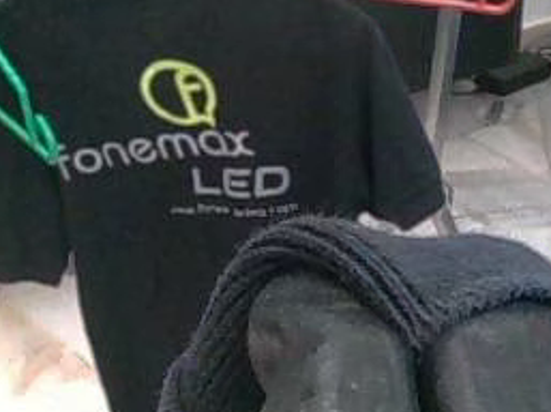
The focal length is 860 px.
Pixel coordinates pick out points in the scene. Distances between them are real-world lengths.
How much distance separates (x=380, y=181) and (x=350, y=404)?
711 mm

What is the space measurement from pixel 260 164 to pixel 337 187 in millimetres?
74

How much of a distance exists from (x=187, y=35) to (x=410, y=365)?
695 mm

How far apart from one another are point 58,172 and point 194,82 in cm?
19.4

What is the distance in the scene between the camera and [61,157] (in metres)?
0.848

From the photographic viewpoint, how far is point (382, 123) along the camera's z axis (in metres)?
0.745

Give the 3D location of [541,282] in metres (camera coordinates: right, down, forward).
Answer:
(0.027, 0.008, 0.087)

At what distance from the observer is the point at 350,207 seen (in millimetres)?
799

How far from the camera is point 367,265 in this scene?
3.41 inches

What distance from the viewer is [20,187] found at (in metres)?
0.877

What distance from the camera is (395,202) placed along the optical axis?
776 mm

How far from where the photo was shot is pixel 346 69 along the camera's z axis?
28.67 inches

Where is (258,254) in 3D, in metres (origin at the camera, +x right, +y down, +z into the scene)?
(-0.002, 0.005, 0.097)

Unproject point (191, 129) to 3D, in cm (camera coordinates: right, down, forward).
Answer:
(-7.6, -6.9, 80.2)

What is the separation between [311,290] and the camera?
0.088 m

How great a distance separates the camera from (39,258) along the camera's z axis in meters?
0.931
